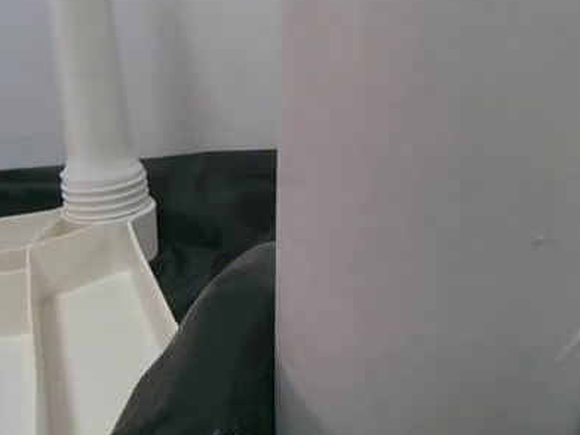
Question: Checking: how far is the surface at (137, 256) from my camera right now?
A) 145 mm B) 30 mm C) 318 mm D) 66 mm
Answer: C)

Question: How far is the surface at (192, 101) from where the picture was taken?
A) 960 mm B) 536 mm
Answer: B)

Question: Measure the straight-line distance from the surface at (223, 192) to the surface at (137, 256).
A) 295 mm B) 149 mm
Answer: B)

